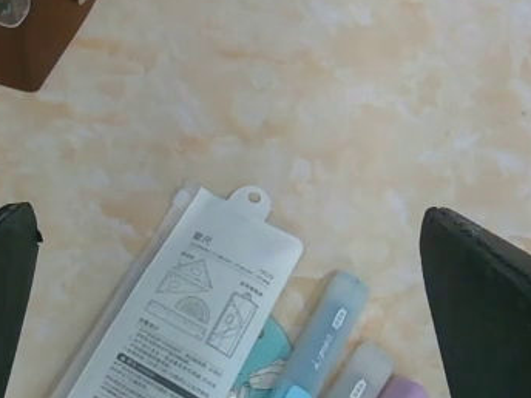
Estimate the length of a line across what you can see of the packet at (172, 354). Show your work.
Actual span ≈ 8.4 cm
Endpoints: (102, 317), (232, 386)
Span in the image = √((232 − 102)² + (386 − 317)²) = 147 px
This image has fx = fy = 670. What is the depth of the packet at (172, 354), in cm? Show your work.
Depth = focal length × actual span / span in the image = 670 × 8.4 / 147 = 38.3 cm
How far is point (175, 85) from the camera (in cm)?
44.1
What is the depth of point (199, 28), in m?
0.46
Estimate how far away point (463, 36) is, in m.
0.49
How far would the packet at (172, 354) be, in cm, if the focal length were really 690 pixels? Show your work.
Depth = focal length × actual span / span in the image = 690 × 8.4 / 147 = 39.4 cm
